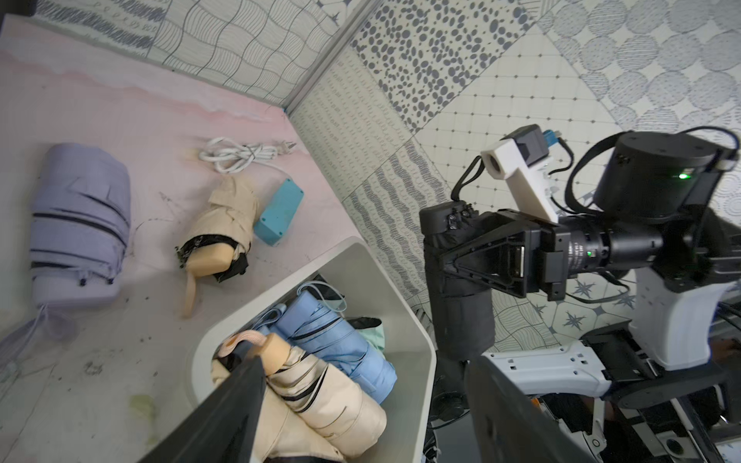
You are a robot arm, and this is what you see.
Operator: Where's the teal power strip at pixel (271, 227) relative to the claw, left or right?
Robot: Left.
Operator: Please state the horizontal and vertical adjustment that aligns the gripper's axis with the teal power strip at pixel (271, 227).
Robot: Left: 16 cm, down: 12 cm.
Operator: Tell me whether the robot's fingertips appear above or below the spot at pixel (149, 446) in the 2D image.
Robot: Above.
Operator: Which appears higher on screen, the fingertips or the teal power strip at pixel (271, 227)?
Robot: The teal power strip at pixel (271, 227).
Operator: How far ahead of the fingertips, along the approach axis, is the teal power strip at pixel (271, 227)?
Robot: 33 cm.
